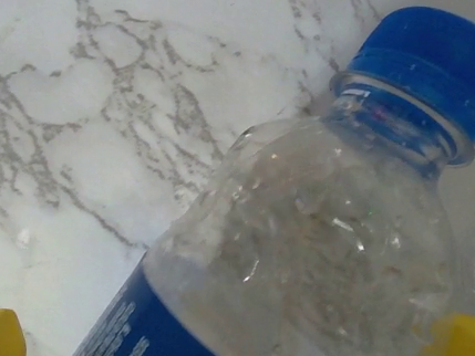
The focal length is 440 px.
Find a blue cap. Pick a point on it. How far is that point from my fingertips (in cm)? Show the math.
Where the fingertips would meet: pixel (224, 334), depth: about 9.5 cm
Blue cap: pixel (434, 54), depth: about 7.7 cm
Ahead = object depth - fingertip depth = 7.7 - 9.5 = -1.8 cm
Right of the fingertips: about 3.7 cm
Down from the fingertips: about -5.6 cm
Total distance = sqrt(ahead^2 + right^2 + down^2) = sqrt((-1.8)^2 + 3.7^2 + (-5.6)^2) = 6.9 cm
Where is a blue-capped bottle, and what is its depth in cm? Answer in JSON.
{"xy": [269, 327], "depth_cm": 6.6}
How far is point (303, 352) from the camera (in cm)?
6.6
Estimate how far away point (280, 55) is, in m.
0.11
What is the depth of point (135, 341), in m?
0.07
